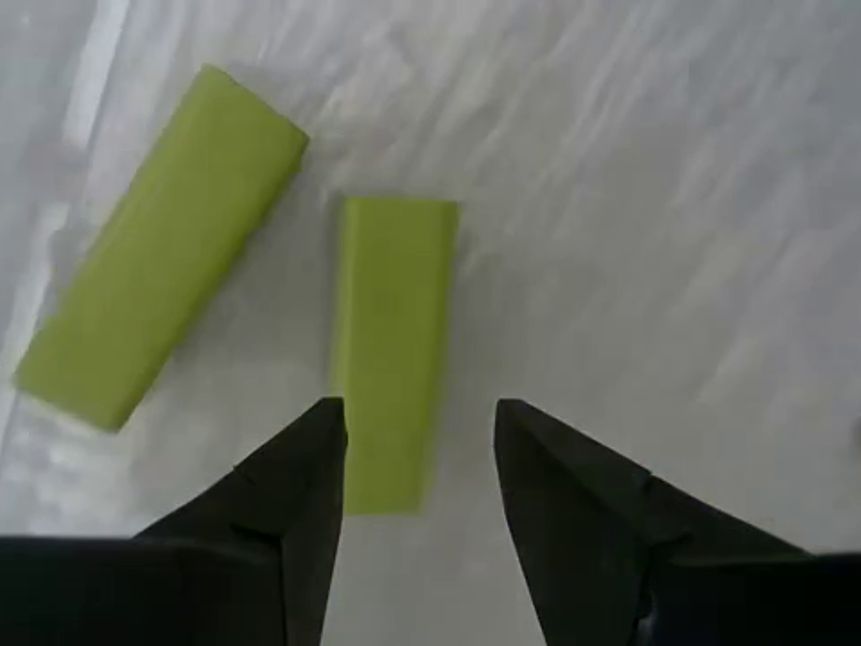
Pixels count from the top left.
| width of the green block at <223, 162> (inches) | 0.9 |
| the green block at <223, 162> len (inches) | 2.9 |
